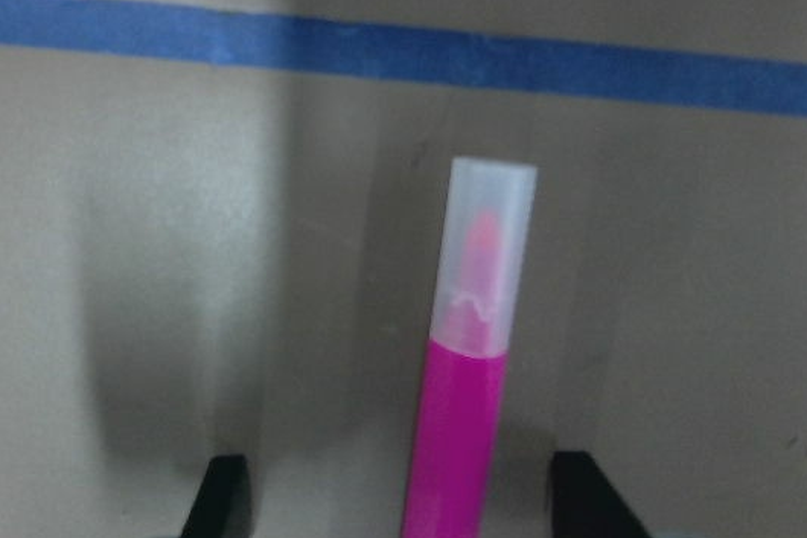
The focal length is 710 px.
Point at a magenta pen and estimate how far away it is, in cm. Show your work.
Pixel: (489, 192)
Endpoints: (424, 375), (501, 385)
Size in pixels = sqrt((501 - 424)**2 + (385 - 375)**2) = 78 px
True size ~ 1.6 cm
Distance from the camera = focal length * true size / size in pixels = 710 * 1.6 / 78 = 14.6 cm
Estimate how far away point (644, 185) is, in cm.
14.2
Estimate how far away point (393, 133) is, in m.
0.139
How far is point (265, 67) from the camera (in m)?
0.135
